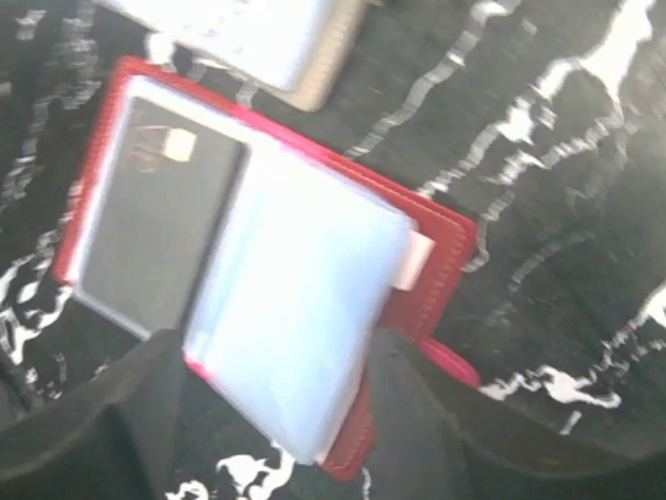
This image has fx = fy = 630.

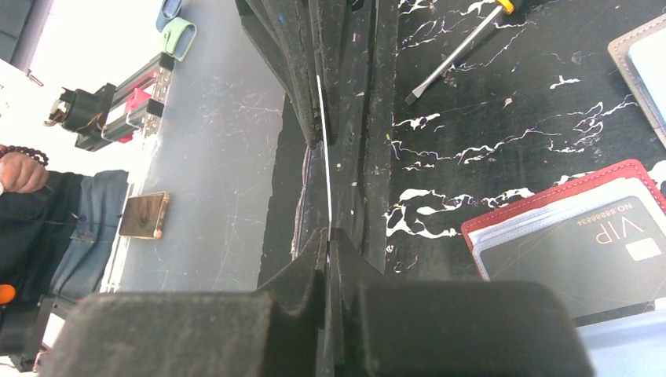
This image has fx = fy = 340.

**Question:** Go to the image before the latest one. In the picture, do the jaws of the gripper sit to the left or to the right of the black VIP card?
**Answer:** right

